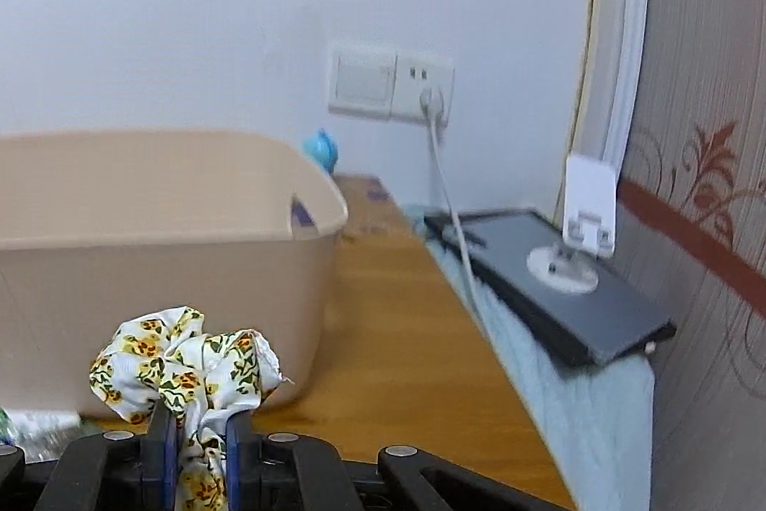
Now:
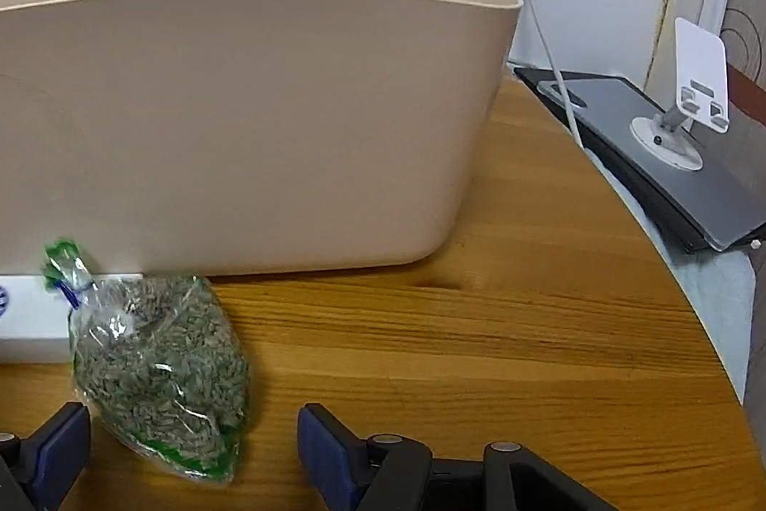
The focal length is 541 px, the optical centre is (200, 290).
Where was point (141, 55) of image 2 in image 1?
[77, 280]
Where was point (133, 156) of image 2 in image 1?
[73, 339]
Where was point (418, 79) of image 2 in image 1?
[259, 288]
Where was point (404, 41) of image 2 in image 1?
[247, 265]
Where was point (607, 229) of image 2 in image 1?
[462, 365]
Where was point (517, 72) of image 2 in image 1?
[426, 220]
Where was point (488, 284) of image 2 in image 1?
[340, 418]
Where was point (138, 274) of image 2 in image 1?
[79, 418]
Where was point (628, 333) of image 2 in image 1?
[461, 449]
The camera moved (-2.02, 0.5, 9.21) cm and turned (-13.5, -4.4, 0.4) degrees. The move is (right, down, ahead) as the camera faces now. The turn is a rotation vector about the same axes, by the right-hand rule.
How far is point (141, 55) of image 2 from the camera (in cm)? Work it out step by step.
In image 1: (77, 280)
Lens distortion: too large to triangulate
Depth: about 13.8 cm
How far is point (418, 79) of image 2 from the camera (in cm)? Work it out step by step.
In image 1: (259, 288)
Lens distortion: too large to triangulate
Depth: about 14.5 cm
